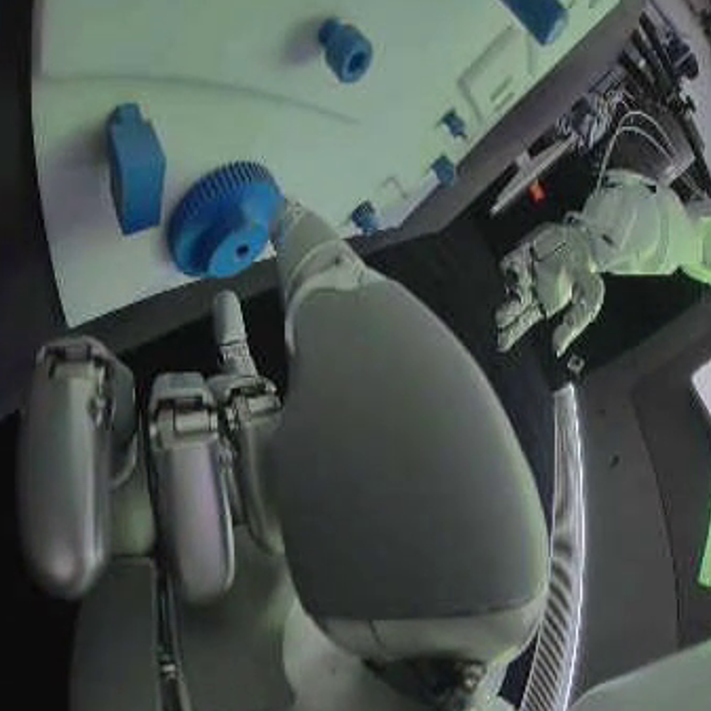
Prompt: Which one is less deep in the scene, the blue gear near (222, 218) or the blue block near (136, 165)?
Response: The blue block is in front.

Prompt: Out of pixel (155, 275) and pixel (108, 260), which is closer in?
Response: It looks like pixel (108, 260) is nearer.

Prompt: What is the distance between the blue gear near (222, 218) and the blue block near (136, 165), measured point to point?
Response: About 6.0 centimetres apart.

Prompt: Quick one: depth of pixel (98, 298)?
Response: 9.9 centimetres or so.

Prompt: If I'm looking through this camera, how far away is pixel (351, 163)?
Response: Somewhere near 17.1 centimetres.

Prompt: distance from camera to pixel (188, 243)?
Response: I'd say 10.6 centimetres.

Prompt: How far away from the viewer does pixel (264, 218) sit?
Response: About 12.2 centimetres from the camera.

